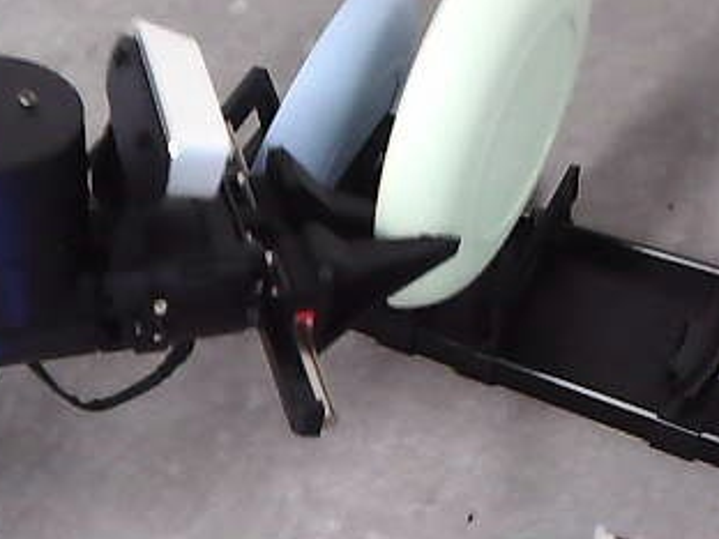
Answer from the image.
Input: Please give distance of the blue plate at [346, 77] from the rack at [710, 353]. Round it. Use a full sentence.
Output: A straight line from the blue plate at [346, 77] to the rack at [710, 353] would be 24 cm long.
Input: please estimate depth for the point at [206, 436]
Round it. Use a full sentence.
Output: The point at [206, 436] appears at a camera distance of 61 cm.
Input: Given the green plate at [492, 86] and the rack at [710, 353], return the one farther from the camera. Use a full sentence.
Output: Depth comparison of the green plate at [492, 86] and the rack at [710, 353]: the farther is the rack.
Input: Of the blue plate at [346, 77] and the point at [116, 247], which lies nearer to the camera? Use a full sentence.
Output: Depth-wise, of the blue plate at [346, 77] and the point at [116, 247], the nearer is the point at [116, 247].
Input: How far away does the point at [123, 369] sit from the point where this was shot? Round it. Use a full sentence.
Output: From where the picture was taken, the point at [123, 369] is about 64 cm away.
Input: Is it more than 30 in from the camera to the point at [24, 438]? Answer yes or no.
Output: No.
